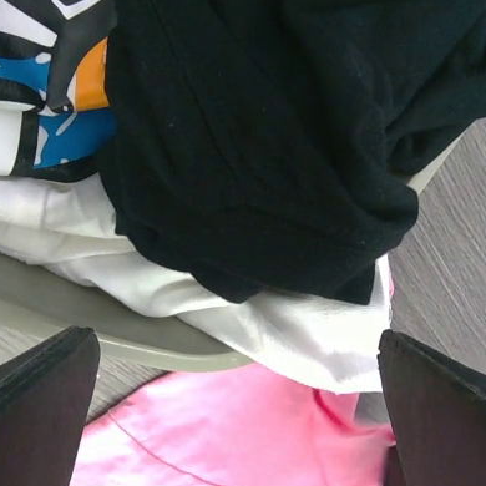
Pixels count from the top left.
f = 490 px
Tell me how far the end effector's fingertips are from the pink t-shirt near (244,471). A rough figure will do.
Approximately 0.18 m

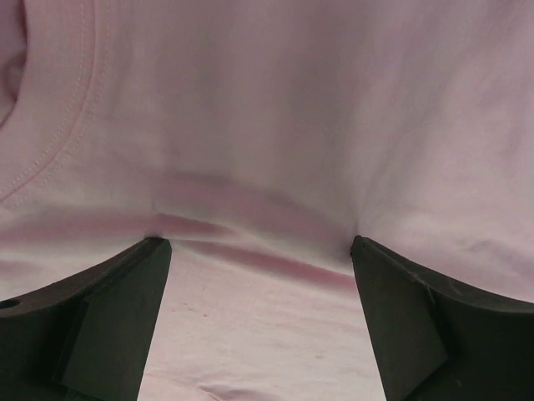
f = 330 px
Tell me how far the end effector's fingertips are from the pink t-shirt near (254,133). A rough figure will do.
Approximately 0.05 m

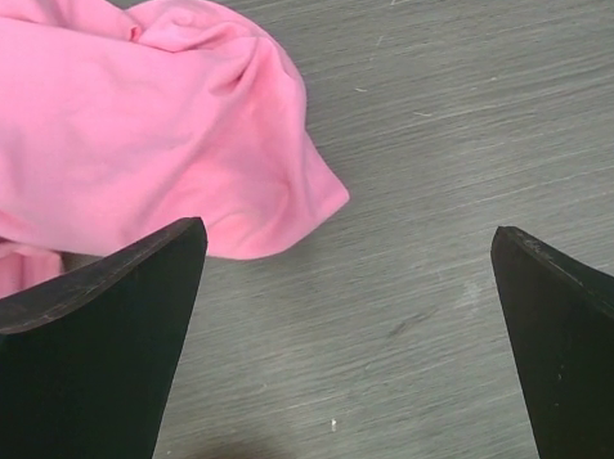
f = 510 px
Tell me how far the end effector's fingertips are from the pink cloth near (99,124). A rough figure will do.
Approximately 0.22 m

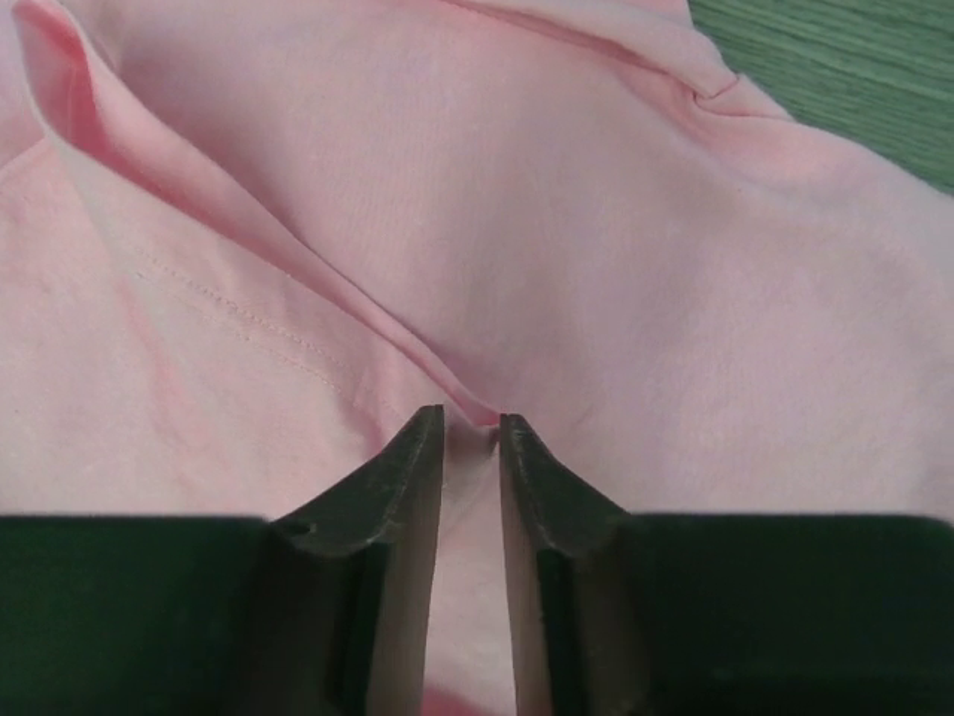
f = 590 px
Tell me how far the end effector's fingertips are from the pink cloth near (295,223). A rough figure will do.
Approximately 0.08 m

